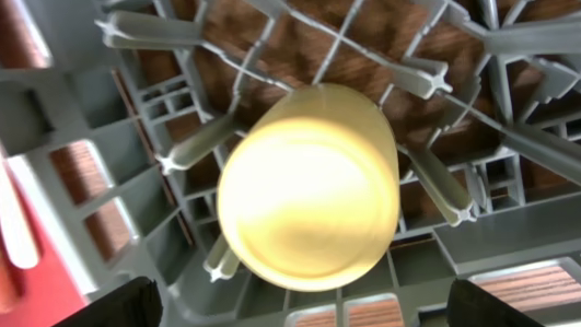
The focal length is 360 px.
how far away is the spot at (538, 10) from the spot at (370, 19)
[inches] Number only. 3.5
how far away is the spot at (126, 114) from the spot at (440, 292)
[inches] Number only. 7.9
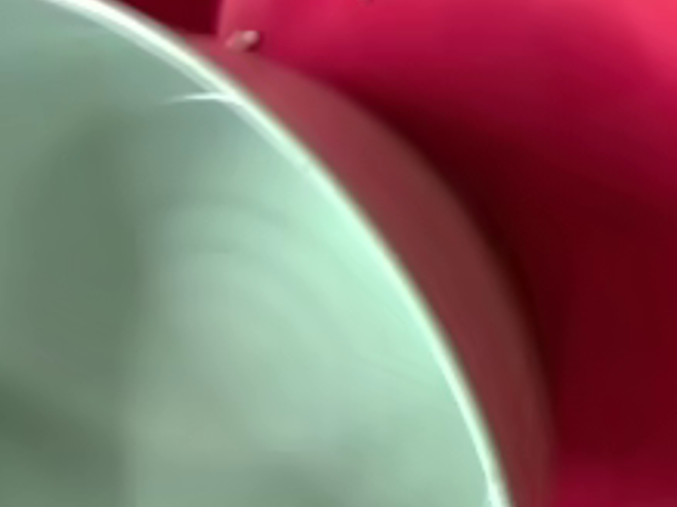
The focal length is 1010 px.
how far away is the spot at (47, 353) from the spot at (428, 63)
[inches] Number only. 2.9
how far away is the spot at (109, 276) from the spot at (60, 369)
[inches] Number only. 0.7
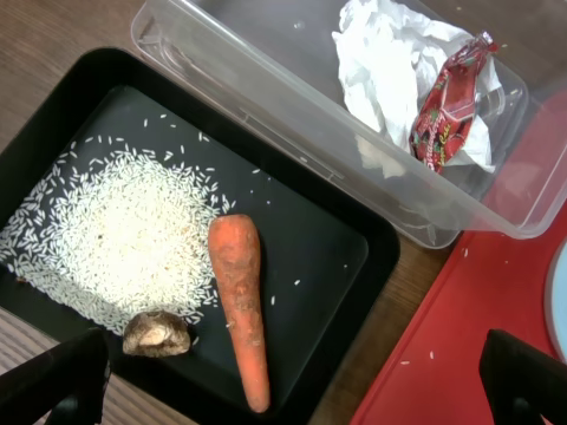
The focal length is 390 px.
how far away is the spot at (232, 318) from the spot at (235, 296)
[inches] Number only. 0.7
how far away is the spot at (47, 130) from the spot at (383, 230)
[inches] Number only. 10.1
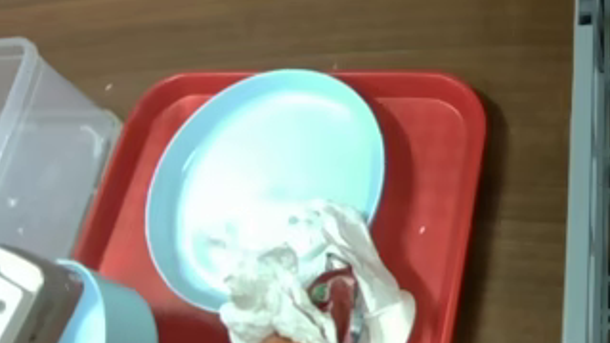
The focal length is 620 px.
how far away is the spot at (326, 137) from the spot at (329, 307)
[inches] Number only. 5.5
how far away is the spot at (553, 177) from the spot at (81, 54)
[inches] Number only. 18.1
